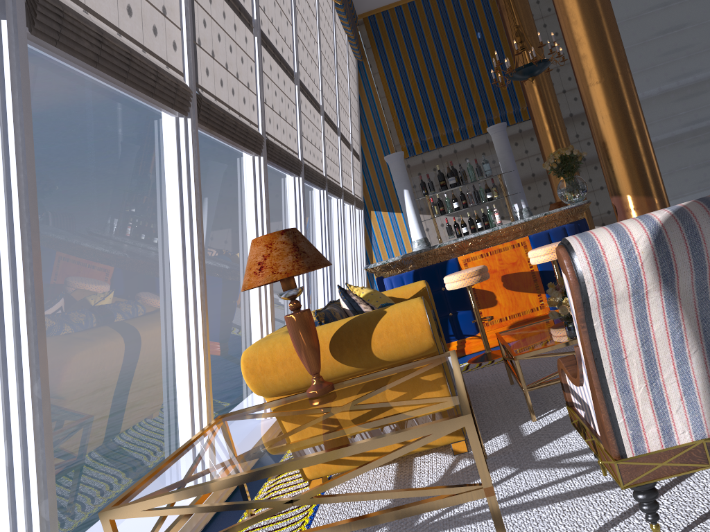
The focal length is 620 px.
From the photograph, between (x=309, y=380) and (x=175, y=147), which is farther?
(x=175, y=147)

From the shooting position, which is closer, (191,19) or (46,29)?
(46,29)

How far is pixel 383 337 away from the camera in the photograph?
9.78 ft

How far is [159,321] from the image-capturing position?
20734mm

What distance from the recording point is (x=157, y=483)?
17.1 feet

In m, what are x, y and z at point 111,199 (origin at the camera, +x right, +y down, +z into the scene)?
(-8.73, -2.50, 20.96)

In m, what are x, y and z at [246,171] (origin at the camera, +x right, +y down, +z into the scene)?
(-0.86, -0.71, 4.33)

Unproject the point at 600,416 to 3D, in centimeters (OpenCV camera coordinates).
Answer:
(69, 43, 181)

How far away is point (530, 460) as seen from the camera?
9.17 ft

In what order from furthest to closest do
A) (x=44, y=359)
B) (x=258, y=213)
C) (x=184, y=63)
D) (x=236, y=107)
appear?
(x=258, y=213)
(x=236, y=107)
(x=184, y=63)
(x=44, y=359)

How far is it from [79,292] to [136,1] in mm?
18653

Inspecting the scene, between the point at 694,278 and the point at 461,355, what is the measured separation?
4126mm

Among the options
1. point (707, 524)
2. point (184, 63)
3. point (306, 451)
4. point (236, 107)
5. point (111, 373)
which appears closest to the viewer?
point (707, 524)

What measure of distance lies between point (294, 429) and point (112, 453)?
780 inches

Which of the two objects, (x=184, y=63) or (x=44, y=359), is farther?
(x=184, y=63)

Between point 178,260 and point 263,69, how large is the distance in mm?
2353

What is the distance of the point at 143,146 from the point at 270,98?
18.6 metres

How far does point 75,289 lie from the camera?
1952 cm

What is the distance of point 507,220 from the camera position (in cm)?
712

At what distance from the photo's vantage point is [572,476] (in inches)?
98.6

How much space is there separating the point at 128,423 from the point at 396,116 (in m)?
14.0

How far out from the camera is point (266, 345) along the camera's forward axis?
3.13m

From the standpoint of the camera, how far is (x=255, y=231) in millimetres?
4950
